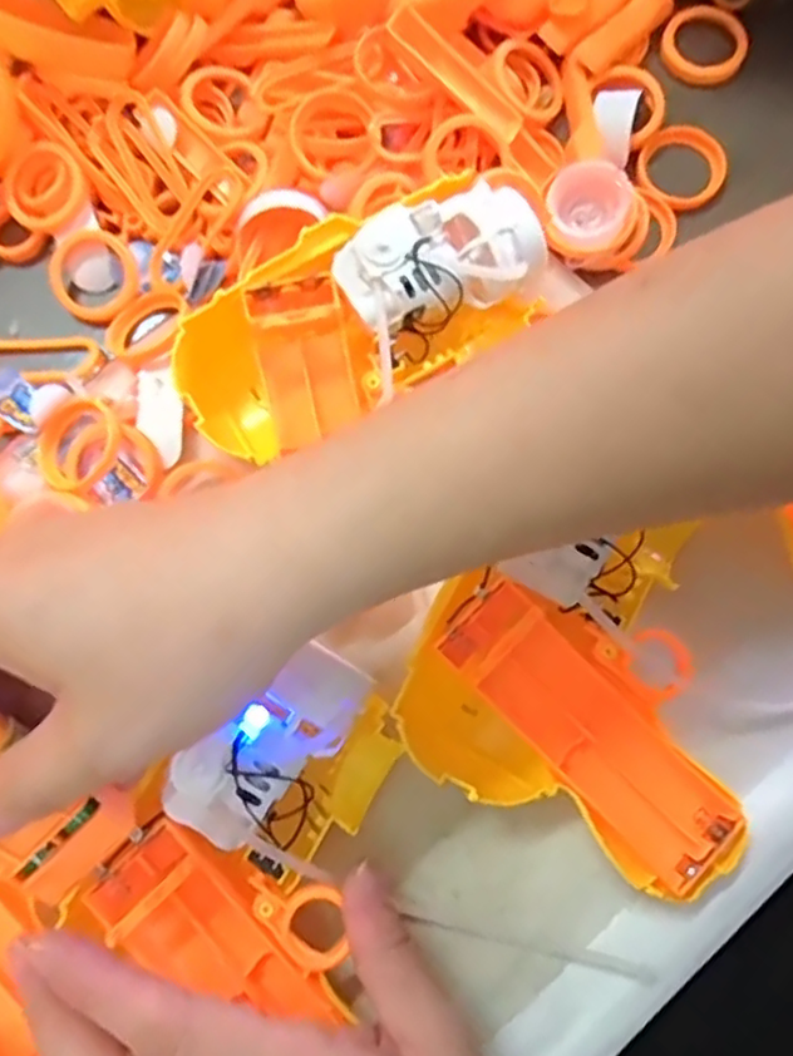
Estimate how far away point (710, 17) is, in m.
0.302
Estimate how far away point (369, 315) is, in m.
0.247
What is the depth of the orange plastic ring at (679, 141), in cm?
29.7
